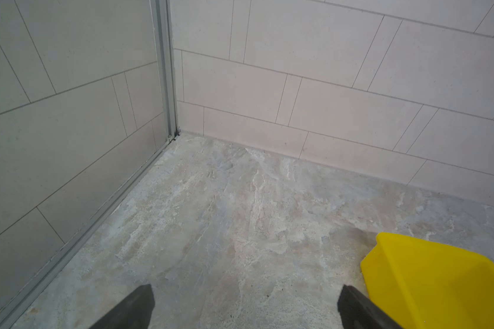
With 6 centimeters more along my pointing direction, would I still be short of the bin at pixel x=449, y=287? yes
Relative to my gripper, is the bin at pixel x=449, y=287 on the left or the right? right
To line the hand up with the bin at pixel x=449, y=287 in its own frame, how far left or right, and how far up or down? 32.6 centimeters right, 20.3 centimeters down
